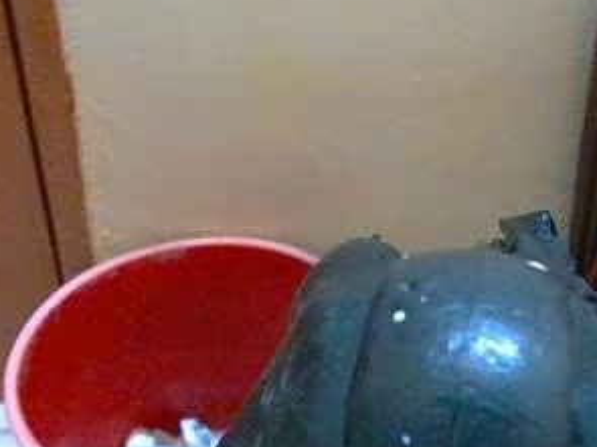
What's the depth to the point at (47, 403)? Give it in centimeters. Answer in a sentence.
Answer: The camera sees the point at (47, 403) at a depth of 74.1 cm.
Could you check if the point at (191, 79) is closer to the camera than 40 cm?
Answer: No
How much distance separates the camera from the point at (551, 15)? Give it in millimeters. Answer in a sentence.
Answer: The distance between the lens and the point at (551, 15) is 657 mm.
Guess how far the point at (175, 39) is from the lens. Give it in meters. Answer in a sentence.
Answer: The distance between the lens and the point at (175, 39) is 0.676 m.
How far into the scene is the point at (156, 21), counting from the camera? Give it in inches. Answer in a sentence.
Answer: Along the camera's viewing axis, the point at (156, 21) is 26.2 in out.
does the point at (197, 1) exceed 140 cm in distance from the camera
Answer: No
